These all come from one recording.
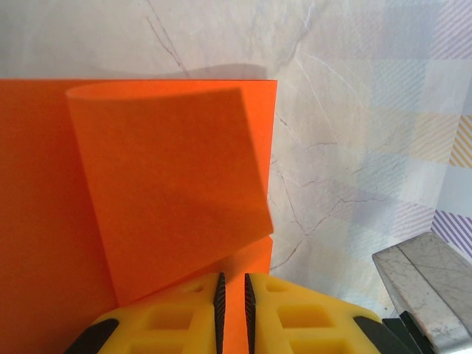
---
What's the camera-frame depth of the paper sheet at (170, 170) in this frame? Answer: Judging by eye, the paper sheet at (170, 170) is 69 millimetres from the camera.
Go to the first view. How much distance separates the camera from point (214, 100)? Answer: The distance from the camera to point (214, 100) is 74 millimetres.
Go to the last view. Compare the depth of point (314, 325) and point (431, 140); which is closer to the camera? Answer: Of the two, point (314, 325) and point (431, 140), the one nearest the camera is point (314, 325).
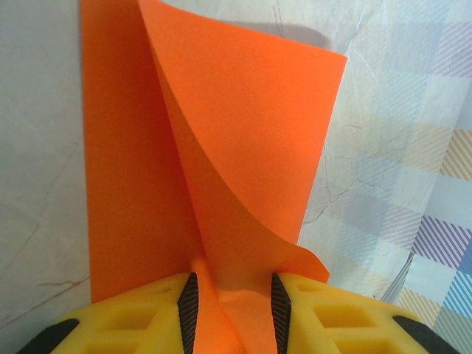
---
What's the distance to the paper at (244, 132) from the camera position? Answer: The z-distance from the camera to the paper at (244, 132) is 90 millimetres.
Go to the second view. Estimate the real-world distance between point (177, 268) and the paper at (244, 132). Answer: The estimated distance from the paper at (244, 132) to point (177, 268) is 46 millimetres.
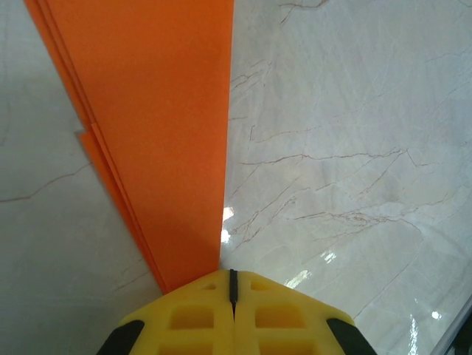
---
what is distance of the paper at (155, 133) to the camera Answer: The camera sees the paper at (155, 133) at a depth of 75 millimetres.
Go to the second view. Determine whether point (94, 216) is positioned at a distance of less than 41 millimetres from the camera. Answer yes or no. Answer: no
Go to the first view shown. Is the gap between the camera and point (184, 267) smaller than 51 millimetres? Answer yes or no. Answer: no
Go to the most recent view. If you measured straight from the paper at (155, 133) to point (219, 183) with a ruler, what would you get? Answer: Point (219, 183) lies at a distance from the paper at (155, 133) of about 25 millimetres.
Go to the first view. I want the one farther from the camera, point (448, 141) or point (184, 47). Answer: Of point (448, 141) and point (184, 47), the one with the larger depth is point (448, 141).
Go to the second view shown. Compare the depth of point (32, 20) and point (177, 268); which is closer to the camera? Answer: Measured from the camera, the closer of point (32, 20) and point (177, 268) is point (32, 20).
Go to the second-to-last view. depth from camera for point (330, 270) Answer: Looking through the camera, point (330, 270) is about 204 millimetres away.
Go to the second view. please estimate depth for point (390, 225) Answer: The picture puts point (390, 225) at a depth of 316 millimetres.
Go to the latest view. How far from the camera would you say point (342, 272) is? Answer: The distance from the camera to point (342, 272) is 133 millimetres.
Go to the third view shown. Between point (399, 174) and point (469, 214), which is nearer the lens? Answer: Between point (469, 214) and point (399, 174), the lens is nearest to point (399, 174).
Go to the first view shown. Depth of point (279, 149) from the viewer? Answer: The camera depth at point (279, 149) is 103 millimetres.
